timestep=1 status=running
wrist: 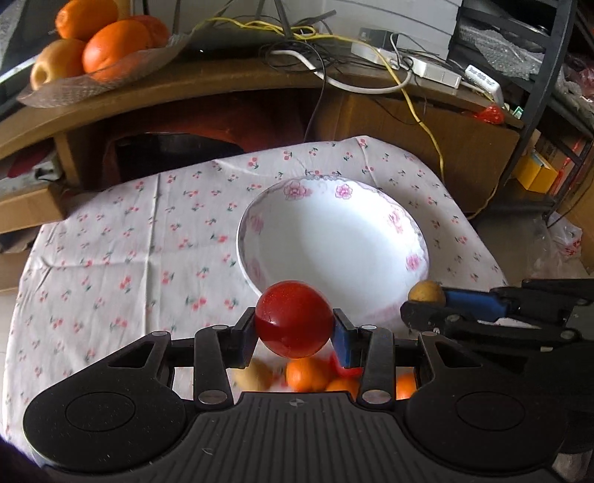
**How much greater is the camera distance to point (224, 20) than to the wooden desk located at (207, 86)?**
Measured from the camera, point (224, 20) sits behind the wooden desk located at (207, 86) by 12.9 cm.

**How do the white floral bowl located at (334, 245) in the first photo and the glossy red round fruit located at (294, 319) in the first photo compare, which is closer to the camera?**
Depth-wise, of the white floral bowl located at (334, 245) in the first photo and the glossy red round fruit located at (294, 319) in the first photo, the nearer is the glossy red round fruit.

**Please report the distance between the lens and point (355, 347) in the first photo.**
The z-distance from the camera to point (355, 347) in the first photo is 10.6 cm.

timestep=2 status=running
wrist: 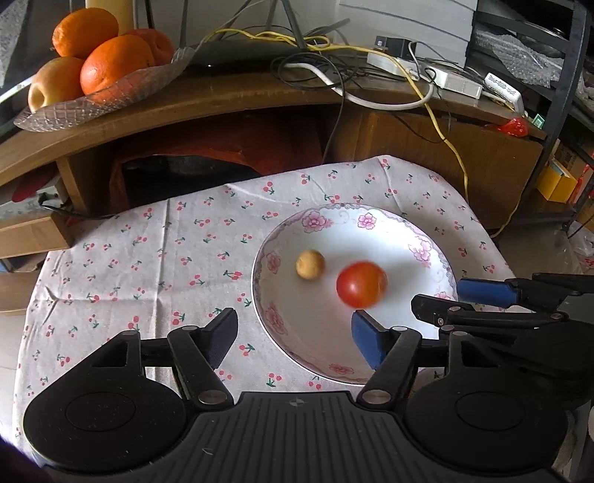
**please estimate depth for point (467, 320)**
From where the picture was taken, point (467, 320) is about 12.2 cm away.

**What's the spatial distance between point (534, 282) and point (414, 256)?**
A straight line from point (534, 282) to point (414, 256) would be 13.5 cm long.

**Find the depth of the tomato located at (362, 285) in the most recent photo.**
The estimated depth of the tomato located at (362, 285) in the most recent photo from the camera is 21.8 cm.

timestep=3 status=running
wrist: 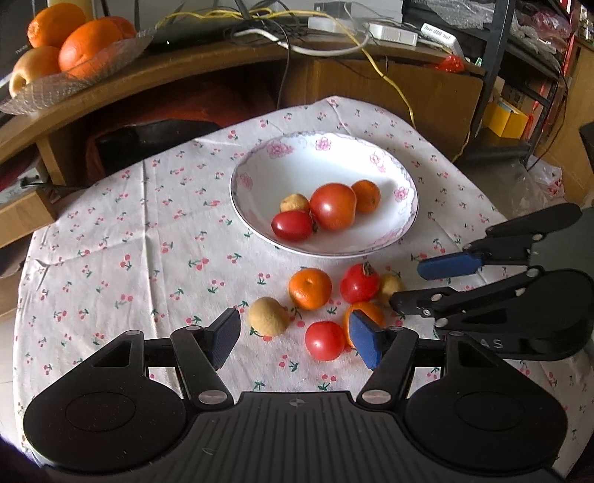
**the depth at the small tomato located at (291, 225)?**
The distance between the lens and the small tomato located at (291, 225) is 22.6 cm.

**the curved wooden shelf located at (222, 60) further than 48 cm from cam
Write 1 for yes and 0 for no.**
0

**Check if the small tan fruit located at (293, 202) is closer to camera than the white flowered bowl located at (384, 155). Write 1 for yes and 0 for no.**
1

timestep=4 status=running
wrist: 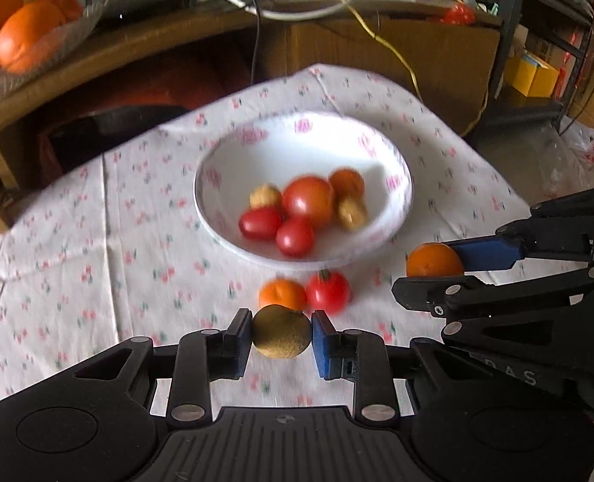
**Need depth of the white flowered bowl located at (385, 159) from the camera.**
From the lens, the white flowered bowl located at (385, 159) is about 28.1 cm away.

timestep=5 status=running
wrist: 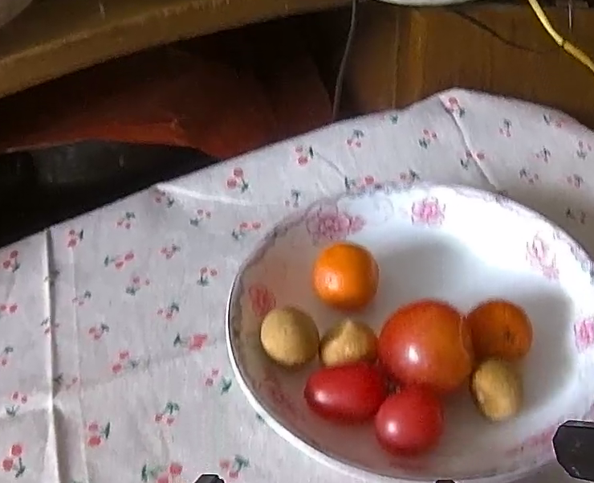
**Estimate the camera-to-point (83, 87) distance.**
The depth of point (83, 87) is 43.5 cm.

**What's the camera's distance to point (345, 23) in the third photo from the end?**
From where the picture was taken, point (345, 23) in the third photo from the end is about 39.6 cm away.

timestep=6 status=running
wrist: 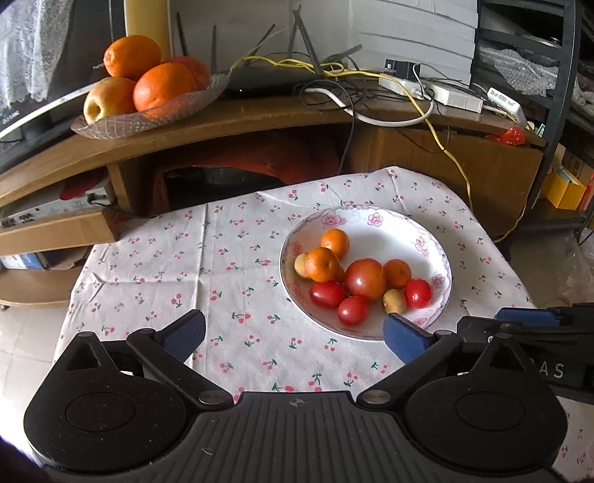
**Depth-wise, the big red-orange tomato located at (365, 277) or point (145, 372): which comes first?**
Between the big red-orange tomato located at (365, 277) and point (145, 372), the lens is nearest to point (145, 372).

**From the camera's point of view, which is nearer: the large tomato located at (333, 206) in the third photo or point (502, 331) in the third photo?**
Of point (502, 331) in the third photo and the large tomato located at (333, 206) in the third photo, the one nearer the lens is point (502, 331) in the third photo.

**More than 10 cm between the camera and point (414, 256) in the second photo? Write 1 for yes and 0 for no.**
1

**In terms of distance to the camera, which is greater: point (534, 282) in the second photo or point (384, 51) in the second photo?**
Of point (534, 282) in the second photo and point (384, 51) in the second photo, the more distant from the viewpoint is point (384, 51) in the second photo.

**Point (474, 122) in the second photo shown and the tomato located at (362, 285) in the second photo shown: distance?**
In the real scene, point (474, 122) in the second photo shown and the tomato located at (362, 285) in the second photo shown are separated by 36.3 cm, point to point.

